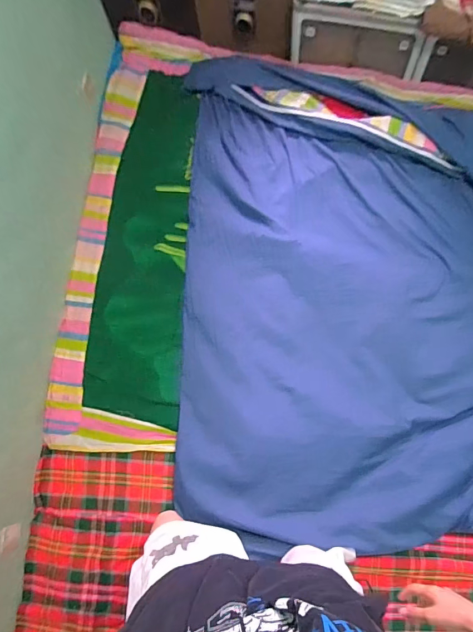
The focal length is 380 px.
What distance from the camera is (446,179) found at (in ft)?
5.252

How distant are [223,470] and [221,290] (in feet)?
2.163

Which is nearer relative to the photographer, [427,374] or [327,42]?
[427,374]

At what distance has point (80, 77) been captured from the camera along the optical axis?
1.710m

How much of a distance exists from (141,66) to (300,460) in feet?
5.608

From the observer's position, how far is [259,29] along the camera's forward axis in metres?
1.758

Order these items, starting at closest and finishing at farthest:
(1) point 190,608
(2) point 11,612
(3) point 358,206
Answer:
(1) point 190,608
(2) point 11,612
(3) point 358,206

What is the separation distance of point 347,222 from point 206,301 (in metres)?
0.644

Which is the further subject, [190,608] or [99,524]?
[99,524]

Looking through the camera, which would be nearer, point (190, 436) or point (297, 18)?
point (190, 436)

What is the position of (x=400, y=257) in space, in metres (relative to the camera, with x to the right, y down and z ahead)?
(0.653, -0.199, 1.488)

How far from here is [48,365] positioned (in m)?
1.483

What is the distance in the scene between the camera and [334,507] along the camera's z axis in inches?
44.60

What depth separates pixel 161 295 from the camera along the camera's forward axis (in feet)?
5.336

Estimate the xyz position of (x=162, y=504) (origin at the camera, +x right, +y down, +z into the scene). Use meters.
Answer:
(-0.265, 0.700, 1.282)

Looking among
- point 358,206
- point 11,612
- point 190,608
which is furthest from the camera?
point 358,206

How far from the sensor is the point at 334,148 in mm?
1682

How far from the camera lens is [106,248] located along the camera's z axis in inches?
65.82

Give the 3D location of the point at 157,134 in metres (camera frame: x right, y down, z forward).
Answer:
(-0.281, -0.654, 1.773)

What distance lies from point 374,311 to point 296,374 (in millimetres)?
380

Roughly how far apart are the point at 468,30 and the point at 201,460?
1.736m

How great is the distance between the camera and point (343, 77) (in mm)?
1783

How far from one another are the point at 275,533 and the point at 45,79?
5.516ft
